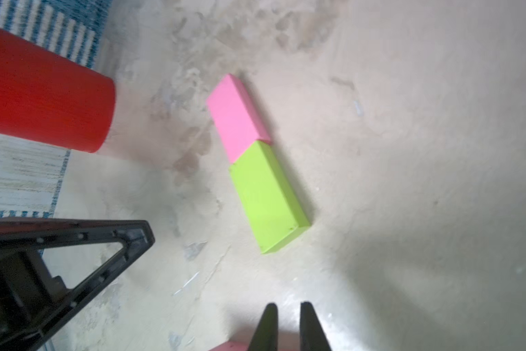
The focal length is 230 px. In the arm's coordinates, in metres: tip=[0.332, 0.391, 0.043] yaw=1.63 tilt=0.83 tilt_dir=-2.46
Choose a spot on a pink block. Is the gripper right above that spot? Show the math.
Pink block: at (239, 123)
Going straight down, the gripper lands at: (326, 299)
Offset right in the picture ≈ -0.054 m
Offset up in the picture ≈ 0.101 m
Picture right, in the arm's axes = (cos(yaw), sin(yaw)) = (cos(1.63), sin(1.63)) = (-0.059, 0.998)
Picture up, in the arm's axes = (-sin(yaw), cos(yaw)) = (-0.998, -0.059)
Move = offset right × picture right + offset up × picture up = -0.054 × (-0.059, 0.998) + 0.101 × (-0.998, -0.059) = (-0.098, -0.060) m
Target = tip + move = (0.332, 0.391) + (-0.098, -0.060) = (0.234, 0.331) m
Distance to move = √((-0.098)² + (-0.060)²) = 0.115 m
Lined up (within 0.02 m)? 0.115 ≥ 0.02, so no
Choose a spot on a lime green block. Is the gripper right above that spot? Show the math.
Lime green block: at (277, 219)
Going straight down, the gripper lands at: (326, 299)
Offset right in the picture ≈ -0.022 m
Offset up in the picture ≈ 0.040 m
Picture right, in the arm's axes = (cos(yaw), sin(yaw)) = (cos(1.63), sin(1.63)) = (-0.059, 0.998)
Picture up, in the arm's axes = (-sin(yaw), cos(yaw)) = (-0.998, -0.059)
Move = offset right × picture right + offset up × picture up = -0.022 × (-0.059, 0.998) + 0.040 × (-0.998, -0.059) = (-0.039, -0.024) m
Target = tip + move = (0.332, 0.391) + (-0.039, -0.024) = (0.293, 0.367) m
Distance to move = √((-0.039)² + (-0.024)²) = 0.046 m
Lined up (within 0.02 m)? 0.046 ≥ 0.02, so no
